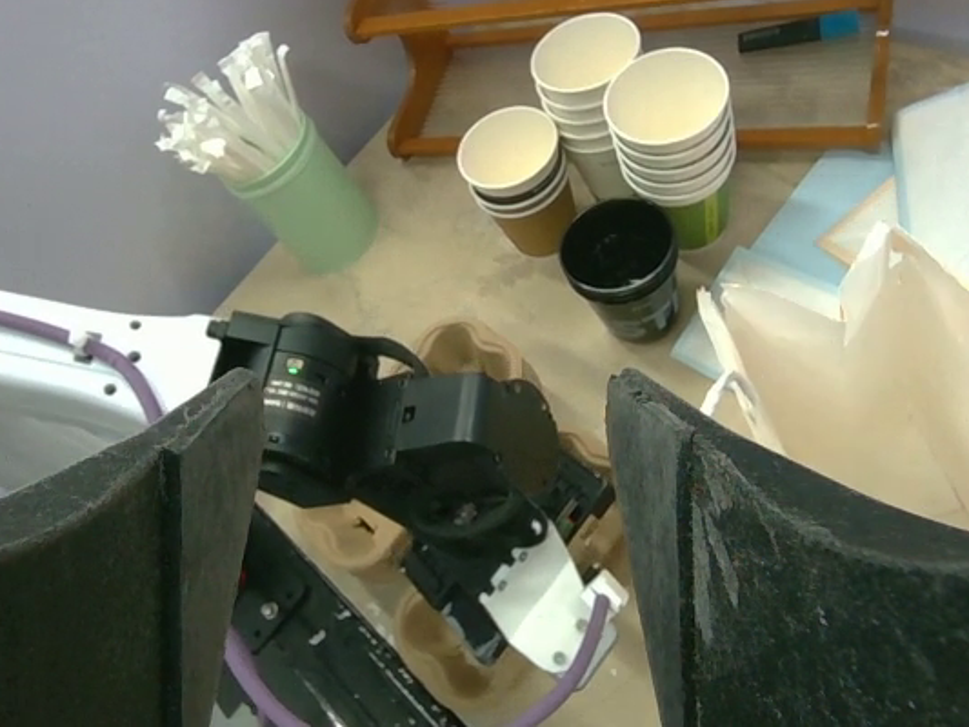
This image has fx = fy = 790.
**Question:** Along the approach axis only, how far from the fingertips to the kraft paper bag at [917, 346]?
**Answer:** 0.149 meters

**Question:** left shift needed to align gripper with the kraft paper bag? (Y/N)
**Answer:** N

